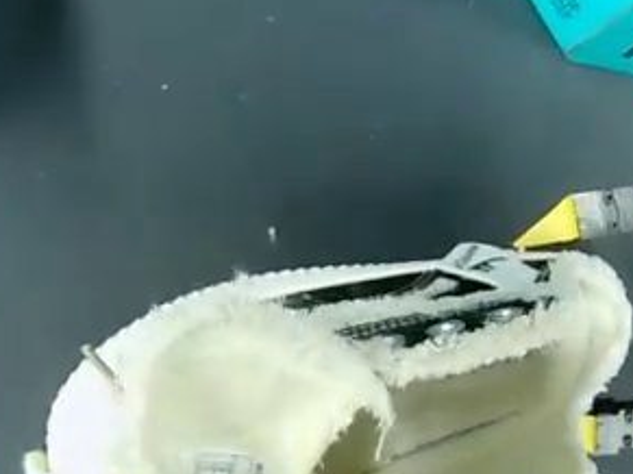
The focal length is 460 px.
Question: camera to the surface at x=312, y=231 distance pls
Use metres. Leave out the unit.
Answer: 0.203

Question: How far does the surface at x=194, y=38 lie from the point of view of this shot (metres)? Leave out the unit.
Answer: 0.212

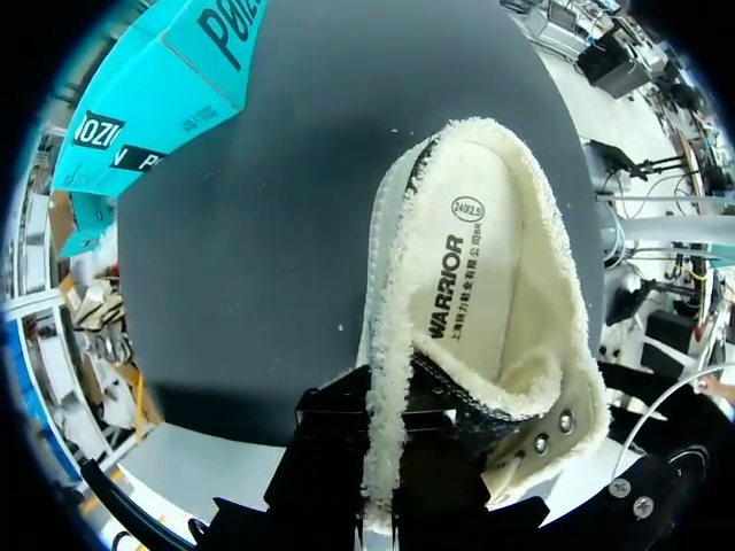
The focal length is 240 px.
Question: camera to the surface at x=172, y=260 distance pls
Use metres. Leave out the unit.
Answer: 0.212

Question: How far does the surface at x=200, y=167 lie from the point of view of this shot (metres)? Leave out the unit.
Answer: 0.200

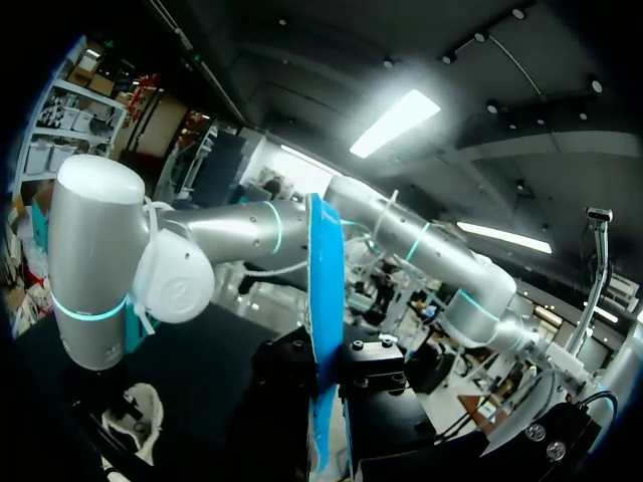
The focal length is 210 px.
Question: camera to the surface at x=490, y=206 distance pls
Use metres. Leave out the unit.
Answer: 3.203

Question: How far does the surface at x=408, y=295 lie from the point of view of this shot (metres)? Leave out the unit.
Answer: 2.053

